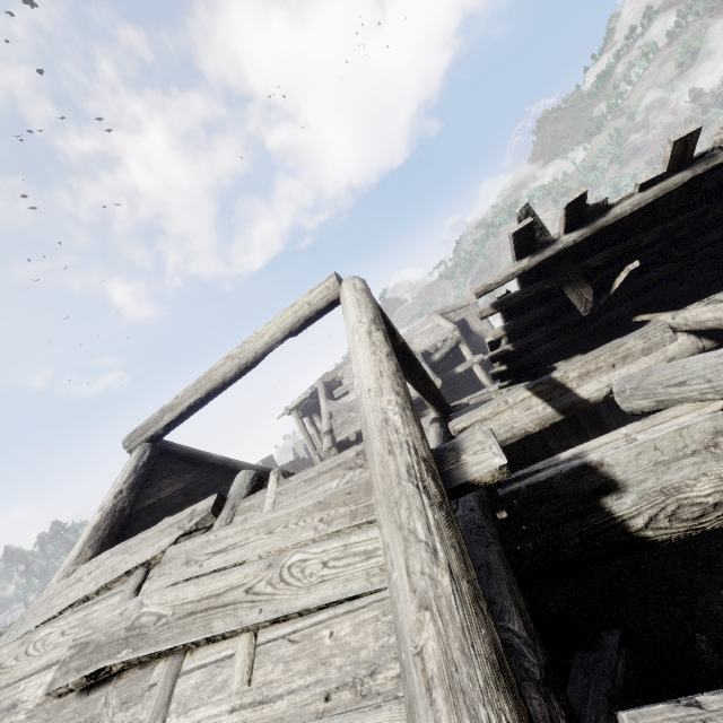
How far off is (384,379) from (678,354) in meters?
6.44

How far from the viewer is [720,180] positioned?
5.59m

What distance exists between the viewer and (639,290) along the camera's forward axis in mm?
7613

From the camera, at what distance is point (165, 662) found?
7.86 feet

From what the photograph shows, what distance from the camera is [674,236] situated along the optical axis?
21.2 ft

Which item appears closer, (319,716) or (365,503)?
(319,716)

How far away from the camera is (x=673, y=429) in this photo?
300 cm

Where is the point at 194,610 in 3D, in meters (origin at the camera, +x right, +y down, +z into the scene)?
(-1.11, 1.66, 2.41)

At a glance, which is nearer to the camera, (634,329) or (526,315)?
(526,315)

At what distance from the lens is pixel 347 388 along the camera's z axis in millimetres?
17422

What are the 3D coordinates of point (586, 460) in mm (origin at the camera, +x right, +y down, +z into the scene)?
(1964, 861, 3150)

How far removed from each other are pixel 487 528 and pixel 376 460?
1271 millimetres

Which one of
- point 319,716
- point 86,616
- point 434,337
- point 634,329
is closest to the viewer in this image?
point 319,716

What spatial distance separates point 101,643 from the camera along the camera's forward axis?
100 inches

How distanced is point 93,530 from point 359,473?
172 inches

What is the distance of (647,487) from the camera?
3.02m

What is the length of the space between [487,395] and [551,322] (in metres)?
2.01

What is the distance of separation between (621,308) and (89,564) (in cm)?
984

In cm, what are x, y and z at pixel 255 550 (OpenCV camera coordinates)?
(-77, 139, 265)

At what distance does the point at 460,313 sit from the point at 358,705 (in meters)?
18.9

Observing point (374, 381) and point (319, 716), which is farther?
point (374, 381)

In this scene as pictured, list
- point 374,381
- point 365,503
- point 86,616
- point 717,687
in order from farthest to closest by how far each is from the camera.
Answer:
point 717,687 → point 86,616 → point 374,381 → point 365,503

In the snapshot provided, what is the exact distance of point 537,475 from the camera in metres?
3.31
